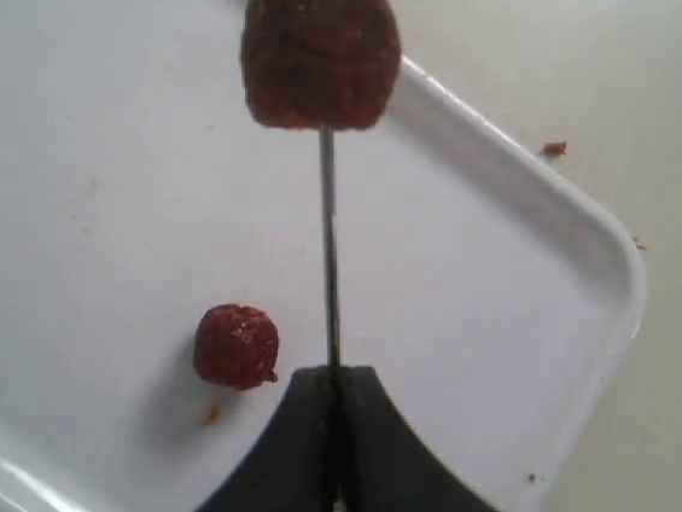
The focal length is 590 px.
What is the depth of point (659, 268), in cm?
23.4
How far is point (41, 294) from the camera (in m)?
0.19
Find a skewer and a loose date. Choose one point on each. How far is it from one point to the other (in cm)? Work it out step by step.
Skewer: at (327, 232), depth ~ 20.8 cm
Loose date: at (237, 345), depth ~ 17.4 cm
Gap in the image plane ~ 4.4 cm
Depth gap = 20.8 - 17.4 = 3.4 cm
Distance = sqrt(gap in the image plane**2 + depth gap**2) = sqrt(4.4**2 + 3.4**2) = 5.6 cm
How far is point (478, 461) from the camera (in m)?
0.21
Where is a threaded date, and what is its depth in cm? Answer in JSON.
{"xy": [321, 57], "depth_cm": 9.3}
